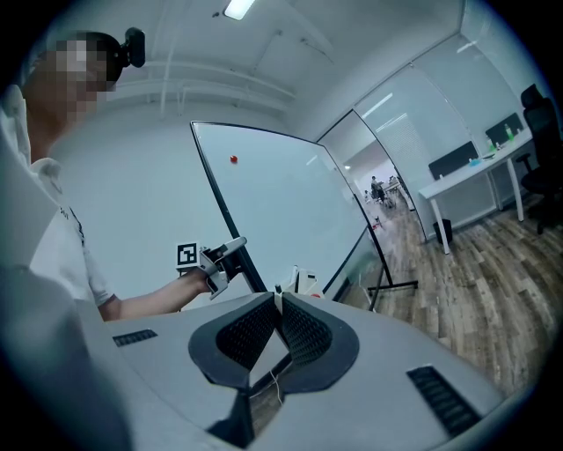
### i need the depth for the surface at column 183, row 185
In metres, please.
1.026 metres.

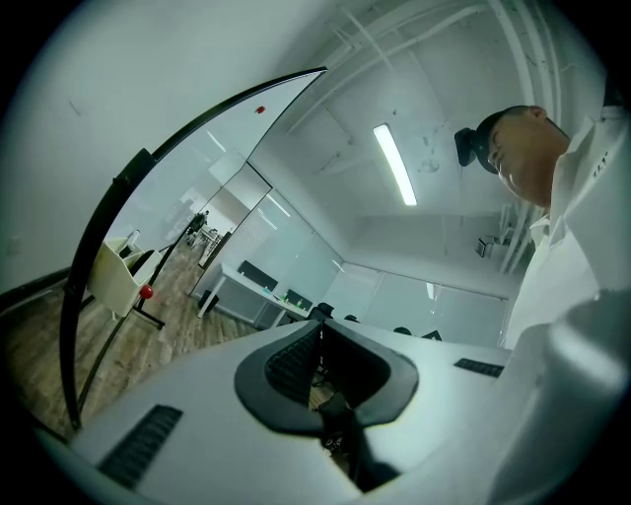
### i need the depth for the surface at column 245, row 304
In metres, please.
2.482 metres.

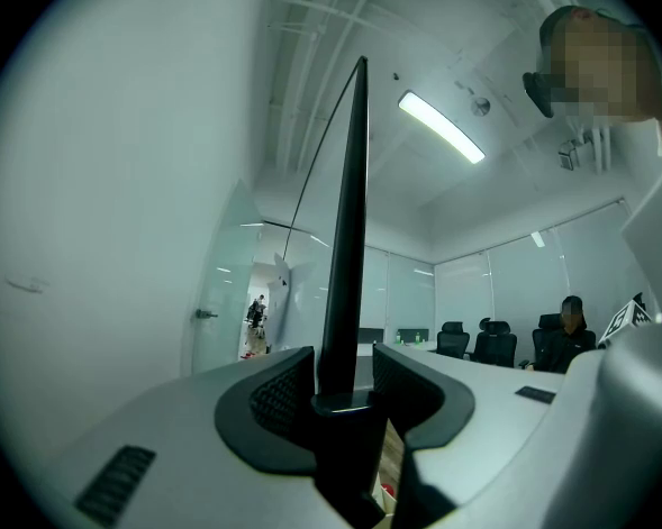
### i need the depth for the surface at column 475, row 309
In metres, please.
2.225 metres.

